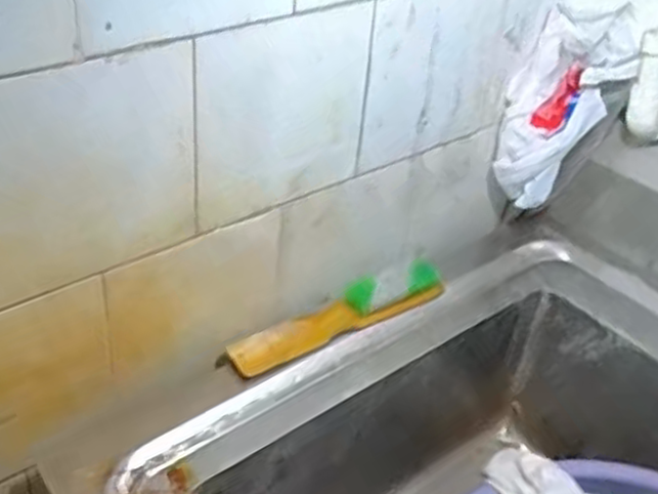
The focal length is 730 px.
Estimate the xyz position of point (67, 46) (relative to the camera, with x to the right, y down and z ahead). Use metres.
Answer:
(-0.144, -0.110, 0.382)

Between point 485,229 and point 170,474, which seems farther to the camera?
point 485,229

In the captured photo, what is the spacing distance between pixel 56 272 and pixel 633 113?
0.493m

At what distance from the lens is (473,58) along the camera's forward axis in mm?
625

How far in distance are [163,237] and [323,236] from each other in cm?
15.2

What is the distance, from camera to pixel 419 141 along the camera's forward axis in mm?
637

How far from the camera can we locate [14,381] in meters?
0.479

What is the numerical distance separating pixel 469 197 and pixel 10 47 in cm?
47.0

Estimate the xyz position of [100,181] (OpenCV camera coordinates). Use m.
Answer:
(-0.142, -0.040, 0.440)

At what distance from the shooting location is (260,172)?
0.531m

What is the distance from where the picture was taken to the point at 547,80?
668 millimetres

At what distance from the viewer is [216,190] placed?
0.510 m

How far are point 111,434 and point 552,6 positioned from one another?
0.516 meters

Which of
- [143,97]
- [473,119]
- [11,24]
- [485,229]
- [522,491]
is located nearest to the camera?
[11,24]

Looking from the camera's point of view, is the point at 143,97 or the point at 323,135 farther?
the point at 323,135

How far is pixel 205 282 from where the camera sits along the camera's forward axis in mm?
548

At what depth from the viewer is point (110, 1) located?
38.5 centimetres

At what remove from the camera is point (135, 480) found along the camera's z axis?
505 mm

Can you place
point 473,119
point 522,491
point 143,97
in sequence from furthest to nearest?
1. point 473,119
2. point 522,491
3. point 143,97

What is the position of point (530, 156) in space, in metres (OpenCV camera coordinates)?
(0.180, -0.083, 0.674)

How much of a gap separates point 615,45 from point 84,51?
47.1 centimetres

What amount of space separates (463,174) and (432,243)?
0.237ft

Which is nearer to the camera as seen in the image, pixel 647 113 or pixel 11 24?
pixel 11 24
